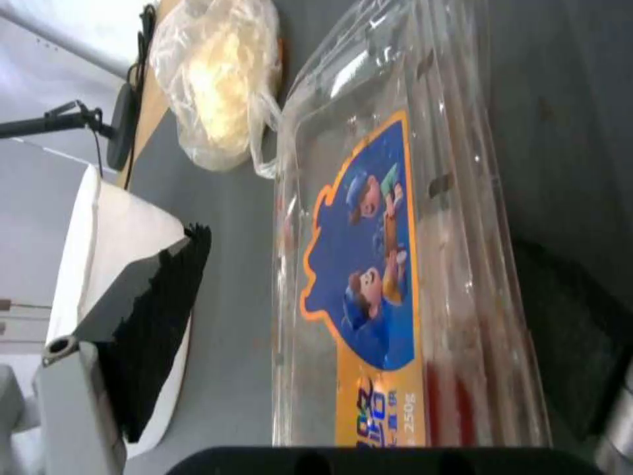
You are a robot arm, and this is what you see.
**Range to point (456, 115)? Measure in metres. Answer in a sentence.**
Point (456, 115) has a depth from the camera of 0.100 metres.

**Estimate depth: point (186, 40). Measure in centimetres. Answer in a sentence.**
The z-distance from the camera to point (186, 40) is 22.0 centimetres.

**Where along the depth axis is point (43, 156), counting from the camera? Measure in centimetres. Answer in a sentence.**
The depth of point (43, 156) is 100.4 centimetres.

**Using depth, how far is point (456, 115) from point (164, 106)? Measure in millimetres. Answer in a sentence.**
The vector from point (456, 115) to point (164, 106) has a length of 499 millimetres.

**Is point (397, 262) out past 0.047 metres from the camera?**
Yes.

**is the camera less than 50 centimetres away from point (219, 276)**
Yes.

